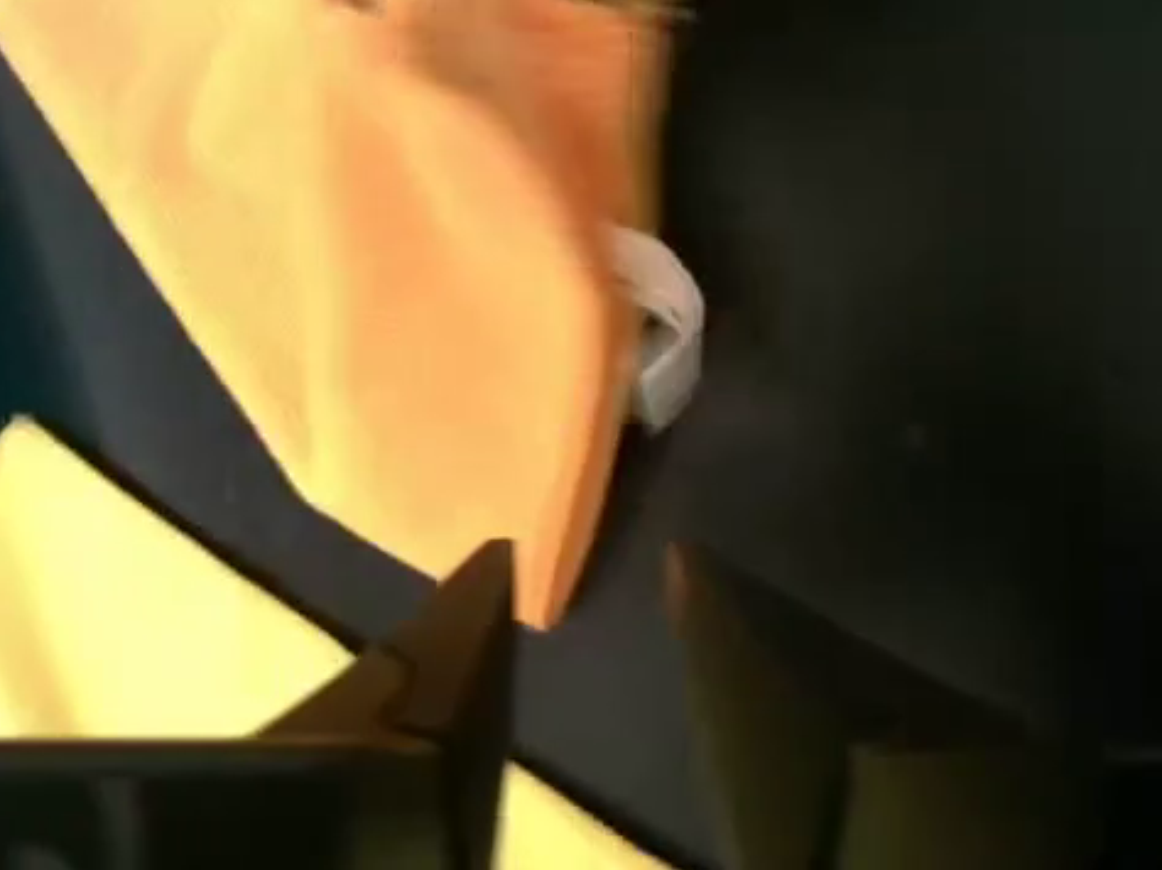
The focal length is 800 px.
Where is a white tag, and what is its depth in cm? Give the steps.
Location: (665, 290)
Edges: (652, 236), (676, 418)
Span in the image = √((676 - 652)² + (418 - 236)²) = 184 px
Real span ≈ 3.9 cm
Distance = focal length × real span / span in the image = 800 × 3.9 / 184 = 17.0 cm
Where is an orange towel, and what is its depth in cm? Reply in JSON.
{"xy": [359, 165], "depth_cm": 17.1}
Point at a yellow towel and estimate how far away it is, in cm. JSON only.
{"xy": [113, 640], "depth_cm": 22.8}
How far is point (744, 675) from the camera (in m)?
0.08
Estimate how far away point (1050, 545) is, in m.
0.14
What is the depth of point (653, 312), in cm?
15.9
